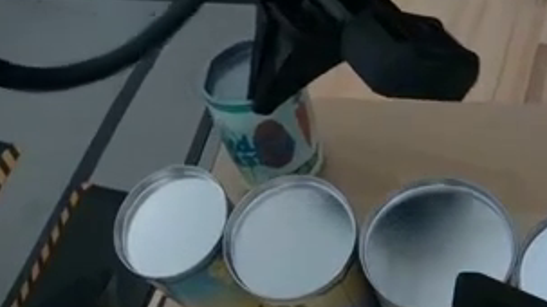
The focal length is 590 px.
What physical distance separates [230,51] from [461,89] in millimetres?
178

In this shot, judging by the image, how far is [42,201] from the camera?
181.1cm

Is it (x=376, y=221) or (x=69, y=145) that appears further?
(x=69, y=145)

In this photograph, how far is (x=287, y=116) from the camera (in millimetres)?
362

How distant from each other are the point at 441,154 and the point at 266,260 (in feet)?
0.556

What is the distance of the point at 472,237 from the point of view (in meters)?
0.259

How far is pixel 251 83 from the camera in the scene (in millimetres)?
337

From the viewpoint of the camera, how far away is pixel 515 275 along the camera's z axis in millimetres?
248

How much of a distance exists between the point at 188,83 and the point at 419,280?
1.727 m

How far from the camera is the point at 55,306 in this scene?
0.275 feet

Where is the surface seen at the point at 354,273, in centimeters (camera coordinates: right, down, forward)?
(3.9, 5.8, 27.9)

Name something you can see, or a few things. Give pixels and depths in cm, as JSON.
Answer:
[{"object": "blue-and-white label", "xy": [269, 139], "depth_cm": 36.9}]

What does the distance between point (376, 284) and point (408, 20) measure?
113 millimetres

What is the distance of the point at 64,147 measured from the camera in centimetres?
192.2

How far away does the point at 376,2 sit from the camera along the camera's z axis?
0.251m

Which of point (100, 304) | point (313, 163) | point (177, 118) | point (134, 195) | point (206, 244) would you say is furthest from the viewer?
point (177, 118)

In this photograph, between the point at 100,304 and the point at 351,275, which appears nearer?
the point at 100,304

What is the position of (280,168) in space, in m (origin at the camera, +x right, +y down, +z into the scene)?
(0.004, 0.011, 0.388)
